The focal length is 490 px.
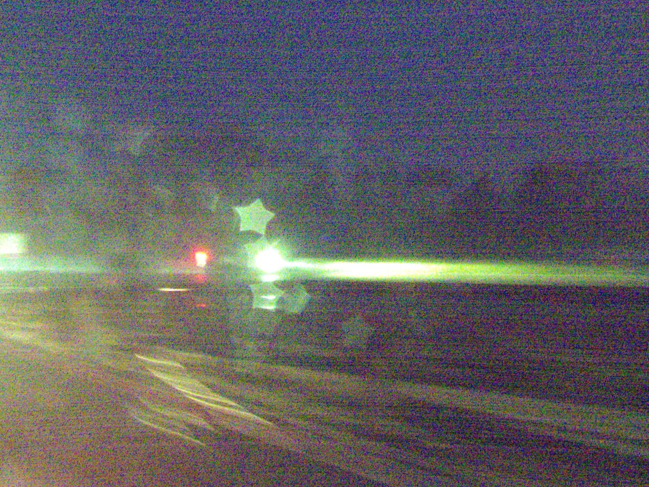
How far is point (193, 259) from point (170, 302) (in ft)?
52.0

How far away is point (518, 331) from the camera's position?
341 inches

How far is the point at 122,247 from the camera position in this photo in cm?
7570

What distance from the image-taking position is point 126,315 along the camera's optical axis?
34.1 feet

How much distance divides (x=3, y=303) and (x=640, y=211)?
54350mm

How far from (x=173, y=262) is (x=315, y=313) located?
1980 centimetres

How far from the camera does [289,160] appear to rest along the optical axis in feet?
245

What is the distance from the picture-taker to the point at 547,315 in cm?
963

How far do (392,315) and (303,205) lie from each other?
169 ft

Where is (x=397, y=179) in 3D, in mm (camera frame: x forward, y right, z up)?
(80517, 11831, 10238)

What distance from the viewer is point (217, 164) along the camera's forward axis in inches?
2691

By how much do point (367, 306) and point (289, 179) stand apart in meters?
64.8

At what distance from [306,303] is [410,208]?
218ft

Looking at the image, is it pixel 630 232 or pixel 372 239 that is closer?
pixel 630 232

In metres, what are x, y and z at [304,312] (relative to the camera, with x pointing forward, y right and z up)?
(11.06, -0.48, -1.53)

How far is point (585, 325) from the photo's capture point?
358 inches

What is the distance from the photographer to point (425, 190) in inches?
3094

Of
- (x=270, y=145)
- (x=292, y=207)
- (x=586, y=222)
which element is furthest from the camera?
(x=270, y=145)

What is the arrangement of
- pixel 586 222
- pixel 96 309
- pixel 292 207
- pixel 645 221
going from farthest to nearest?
pixel 292 207 > pixel 586 222 > pixel 645 221 > pixel 96 309

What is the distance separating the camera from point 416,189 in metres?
78.5

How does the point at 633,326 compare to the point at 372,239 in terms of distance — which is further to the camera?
the point at 372,239

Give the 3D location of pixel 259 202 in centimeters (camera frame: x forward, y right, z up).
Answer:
(7033, -964, 589)
